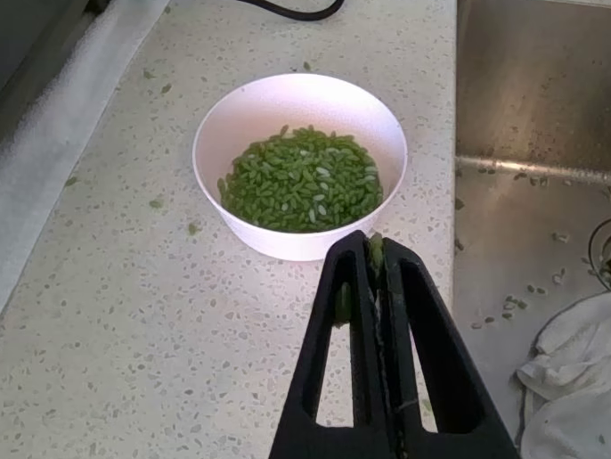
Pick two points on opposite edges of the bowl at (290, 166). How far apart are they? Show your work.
Real size ~ 12.3 cm
Endpoints: (220, 214), (384, 105)
Size in the image = sqrt((384 - 220)**2 + (214 - 105)**2) = 197 px
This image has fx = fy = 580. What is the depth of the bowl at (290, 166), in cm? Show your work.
Distance = focal length * real size / size in the image = 580 * 12.3 / 197 = 36.2 cm
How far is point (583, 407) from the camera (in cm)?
49.4
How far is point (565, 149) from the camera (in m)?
0.621
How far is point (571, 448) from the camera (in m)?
0.469
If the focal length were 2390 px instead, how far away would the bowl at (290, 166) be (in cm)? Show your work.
Distance = focal length * real size / size in the image = 2390 * 12.3 / 197 = 149.2 cm
